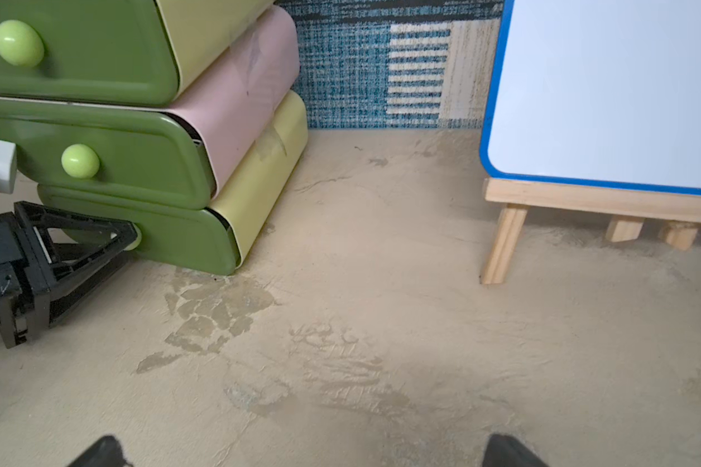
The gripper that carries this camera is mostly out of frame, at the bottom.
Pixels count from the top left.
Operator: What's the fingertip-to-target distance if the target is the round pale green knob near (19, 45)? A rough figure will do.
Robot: The gap is 27 cm.
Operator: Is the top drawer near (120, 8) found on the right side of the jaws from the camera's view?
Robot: No
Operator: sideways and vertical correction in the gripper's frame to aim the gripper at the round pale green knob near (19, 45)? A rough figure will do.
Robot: Shift 17 cm left and 9 cm up.
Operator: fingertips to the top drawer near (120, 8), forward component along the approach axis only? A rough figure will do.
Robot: Around 17 cm forward.
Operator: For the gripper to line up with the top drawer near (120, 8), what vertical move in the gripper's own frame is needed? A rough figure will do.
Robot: Roughly 10 cm up.
